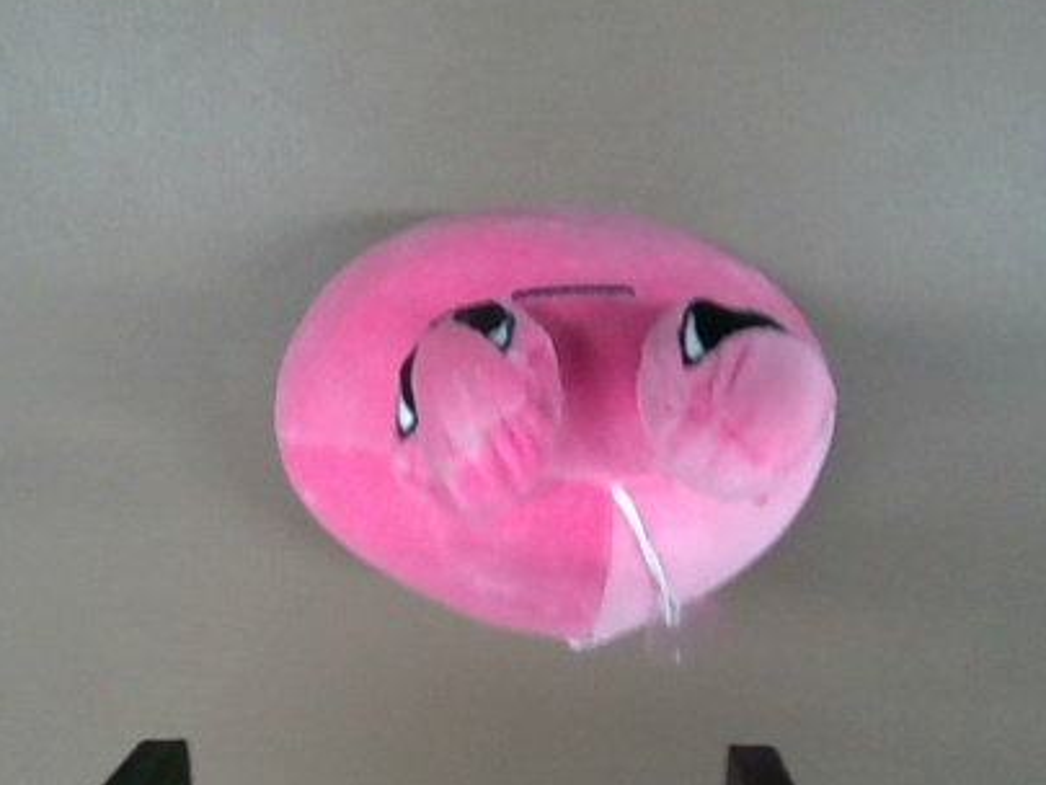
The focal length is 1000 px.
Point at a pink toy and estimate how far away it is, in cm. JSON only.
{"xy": [553, 414], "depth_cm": 24.4}
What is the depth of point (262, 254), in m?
0.403
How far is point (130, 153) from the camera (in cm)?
39.1
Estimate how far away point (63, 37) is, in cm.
38.0
